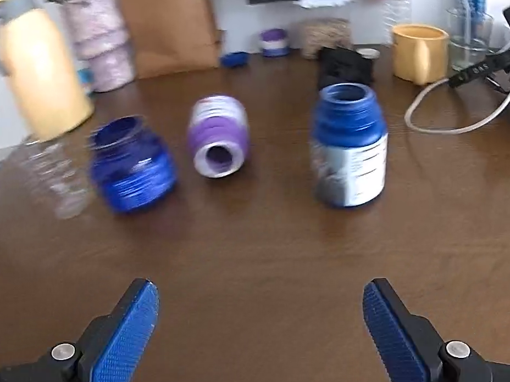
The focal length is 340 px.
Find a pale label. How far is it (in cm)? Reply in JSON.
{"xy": [356, 174], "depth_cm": 26.8}
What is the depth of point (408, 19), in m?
0.563
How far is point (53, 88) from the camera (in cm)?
51.1
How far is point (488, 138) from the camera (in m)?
0.339
